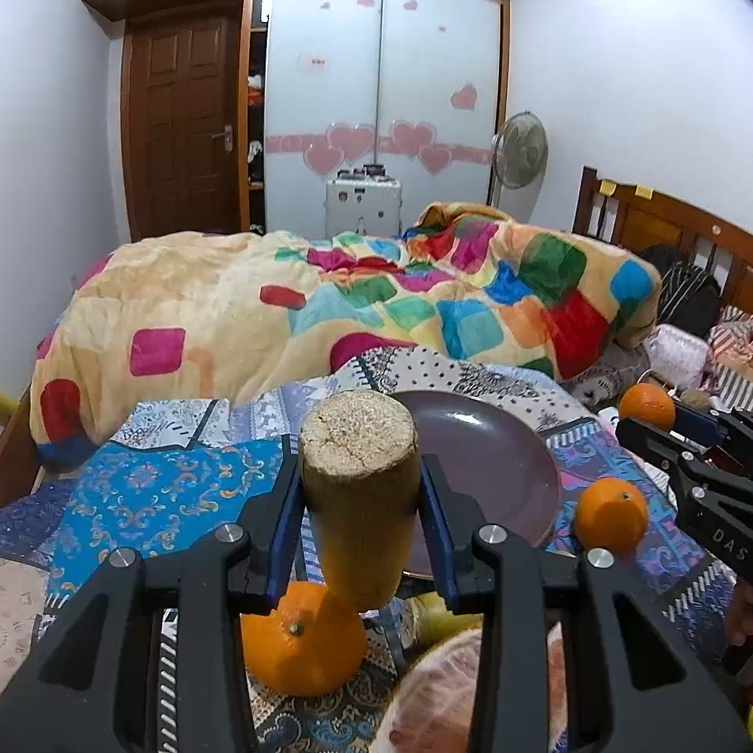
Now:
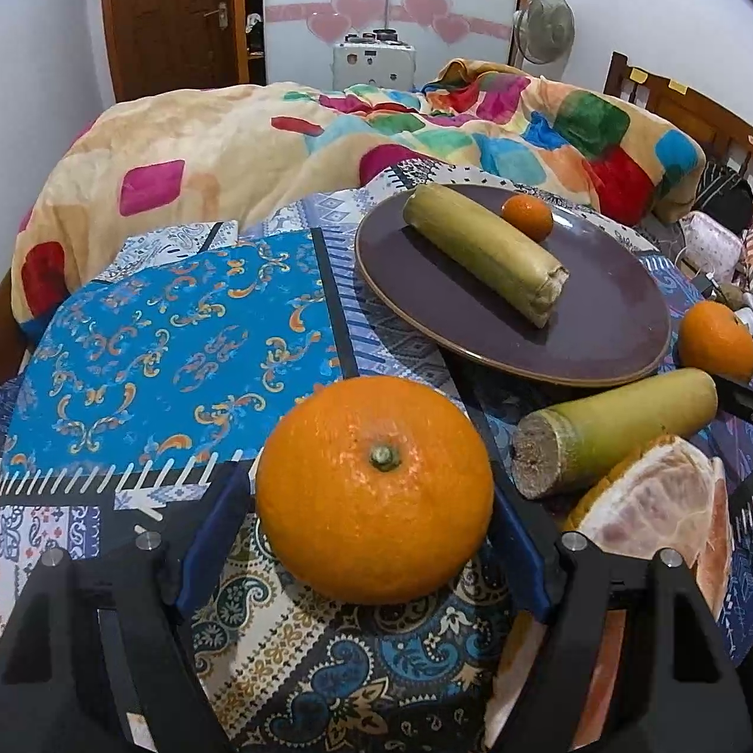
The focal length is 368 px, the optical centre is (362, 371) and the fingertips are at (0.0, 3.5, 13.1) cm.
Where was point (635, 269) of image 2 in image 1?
[537, 462]
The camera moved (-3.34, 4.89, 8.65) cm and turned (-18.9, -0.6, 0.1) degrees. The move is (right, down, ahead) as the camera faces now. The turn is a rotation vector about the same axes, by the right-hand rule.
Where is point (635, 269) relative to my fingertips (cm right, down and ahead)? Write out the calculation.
Same point in image 1: (537, 462)
Lens distortion: too large to triangulate
Depth by eye ≈ 18.9 cm
Right of the camera ≈ 18.3 cm
Down from the camera ≈ -6.8 cm
Offset = (right, down, depth) - fingertips = (18.3, -6.8, 18.9) - (0.0, 3.5, 13.1) = (18.3, -10.3, 5.8) cm
Between the fingers? no
